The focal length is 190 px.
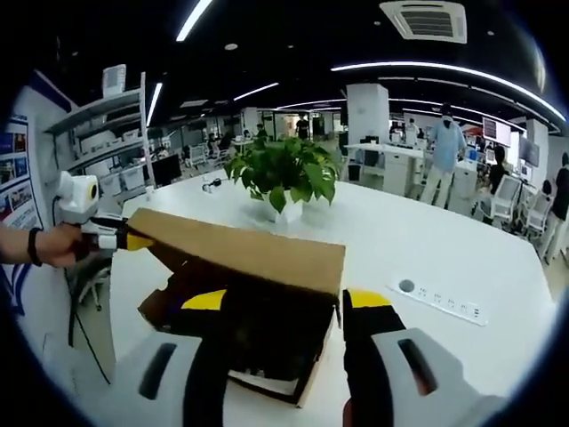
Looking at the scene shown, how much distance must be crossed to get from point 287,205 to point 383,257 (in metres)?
0.34

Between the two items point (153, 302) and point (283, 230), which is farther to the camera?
point (283, 230)

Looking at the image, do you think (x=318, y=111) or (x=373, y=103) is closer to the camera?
(x=373, y=103)

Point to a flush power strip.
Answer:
(437, 299)

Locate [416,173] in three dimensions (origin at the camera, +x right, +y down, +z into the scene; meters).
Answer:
(2.257, -0.643, 2.614)

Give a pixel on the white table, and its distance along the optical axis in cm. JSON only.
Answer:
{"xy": [444, 240], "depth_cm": 46.5}

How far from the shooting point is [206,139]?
574.6 centimetres

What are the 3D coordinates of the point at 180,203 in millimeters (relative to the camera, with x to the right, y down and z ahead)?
(-591, -40, 938)

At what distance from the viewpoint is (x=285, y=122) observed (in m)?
5.75

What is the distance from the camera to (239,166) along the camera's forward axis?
0.58 meters

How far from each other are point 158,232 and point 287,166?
40.3 centimetres

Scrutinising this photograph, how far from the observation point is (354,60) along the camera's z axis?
9.785 ft

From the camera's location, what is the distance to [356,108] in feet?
13.96

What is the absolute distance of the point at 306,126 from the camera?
5606 mm

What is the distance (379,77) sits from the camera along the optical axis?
3.59 meters

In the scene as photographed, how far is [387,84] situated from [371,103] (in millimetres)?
1091

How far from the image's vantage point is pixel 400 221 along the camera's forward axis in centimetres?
61.7

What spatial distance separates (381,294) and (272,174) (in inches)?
16.65

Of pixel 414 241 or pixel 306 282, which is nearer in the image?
pixel 306 282
